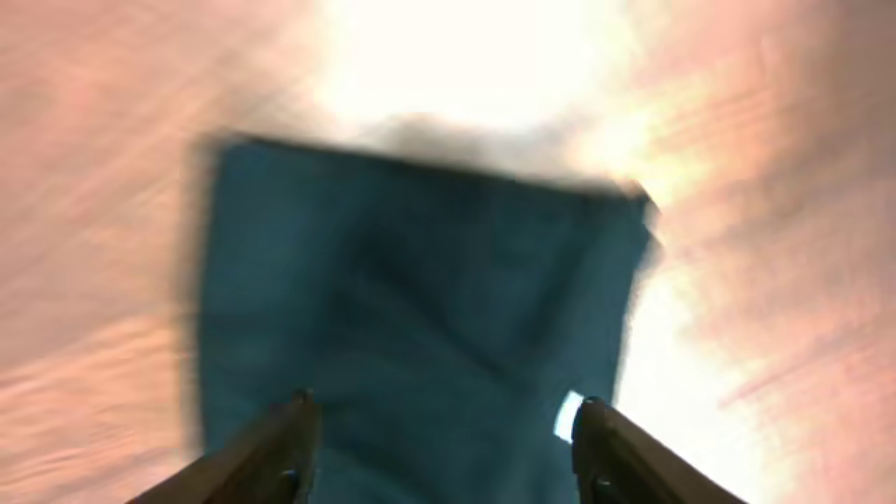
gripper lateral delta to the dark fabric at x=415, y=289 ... 0.7 inches left.
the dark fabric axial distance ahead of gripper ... 5.5 inches.
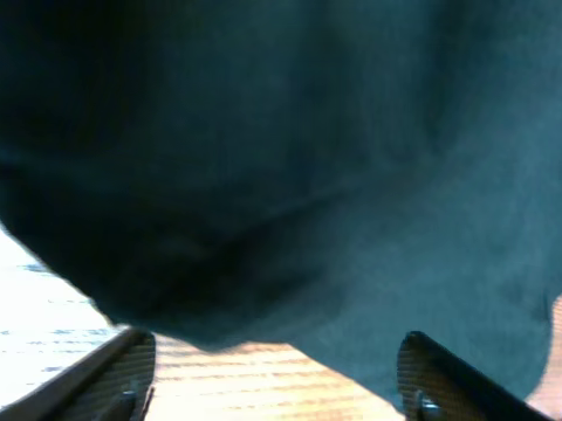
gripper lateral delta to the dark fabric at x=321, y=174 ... 0.5 inches right.
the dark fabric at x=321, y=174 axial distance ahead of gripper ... 1.1 inches.
